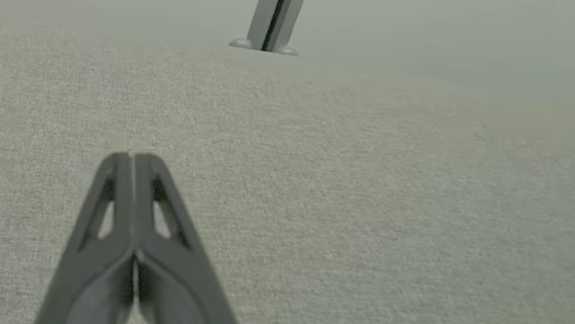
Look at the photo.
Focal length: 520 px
measured depth of the surface at (25, 120) - 0.283 meters
measured depth of the surface at (333, 26) - 0.858 meters
measured depth of the surface at (229, 95) - 0.387 meters
measured depth of the surface at (109, 129) - 0.303 meters
